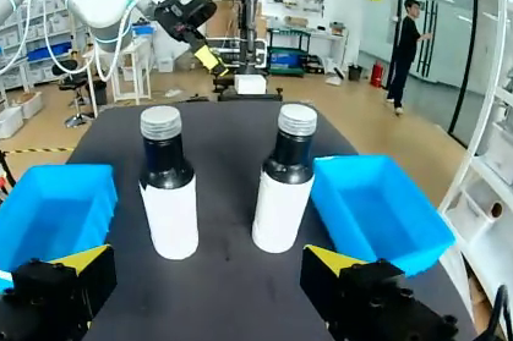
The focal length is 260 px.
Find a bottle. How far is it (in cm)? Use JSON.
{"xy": [287, 170], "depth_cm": 27.3}
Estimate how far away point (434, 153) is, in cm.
201.9
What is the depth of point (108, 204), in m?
0.360
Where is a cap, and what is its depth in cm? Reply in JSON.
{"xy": [162, 121], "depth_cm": 23.0}
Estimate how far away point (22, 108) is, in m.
2.359
